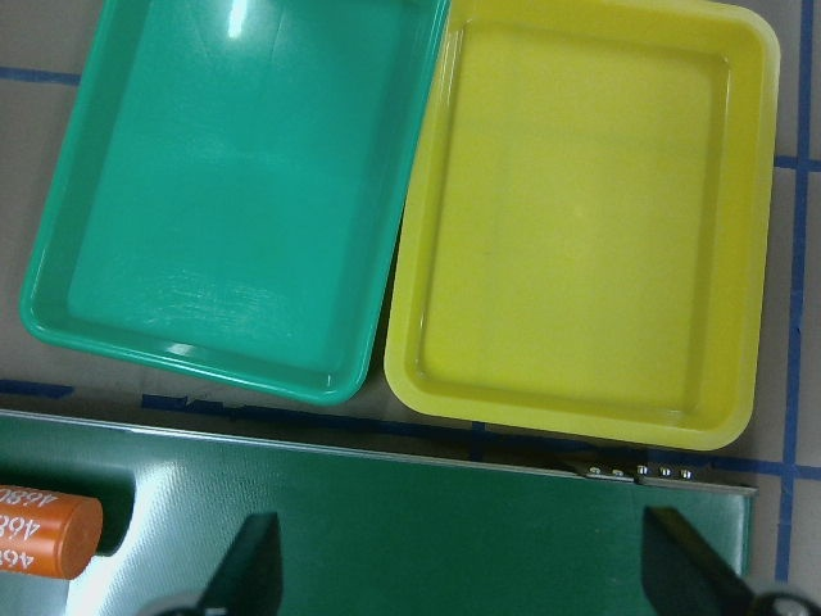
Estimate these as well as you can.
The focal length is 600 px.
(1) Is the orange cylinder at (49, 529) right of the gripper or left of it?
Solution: left
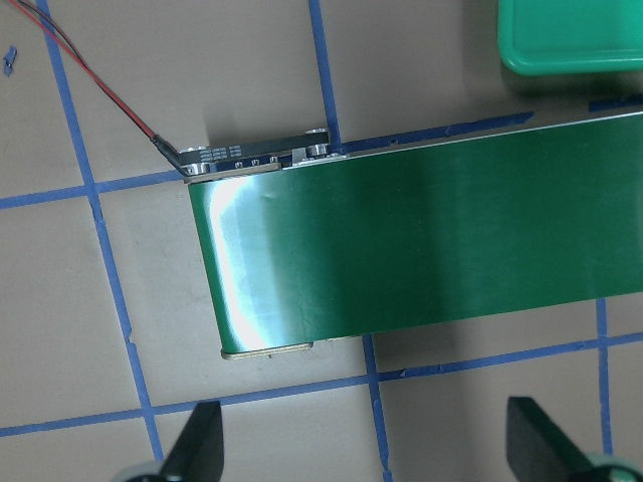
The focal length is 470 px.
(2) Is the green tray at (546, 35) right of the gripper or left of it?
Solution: right
